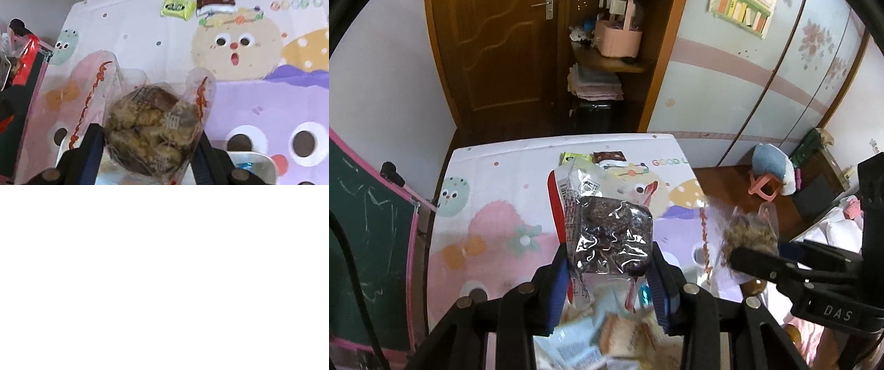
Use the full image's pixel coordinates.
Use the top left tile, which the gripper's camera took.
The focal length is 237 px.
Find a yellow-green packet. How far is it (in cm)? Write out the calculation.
Pixel: (176, 7)
Edges: (160, 8), (195, 11)
Span in pixels = sqrt((195 - 160)^2 + (11 - 8)^2) = 35 px
Physical span ≈ 7.7 cm
Depth = focal length * physical span / span in pixels = 237 * 7.7 / 35 = 52.1 cm
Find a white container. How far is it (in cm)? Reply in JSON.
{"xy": [260, 159], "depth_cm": 25.4}
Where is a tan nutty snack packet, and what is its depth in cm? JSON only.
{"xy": [150, 130], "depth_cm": 10.2}
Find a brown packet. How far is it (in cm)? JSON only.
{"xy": [215, 2], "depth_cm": 45.4}
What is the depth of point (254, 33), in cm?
39.8
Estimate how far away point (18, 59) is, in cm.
15.2
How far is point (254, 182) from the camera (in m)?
0.068
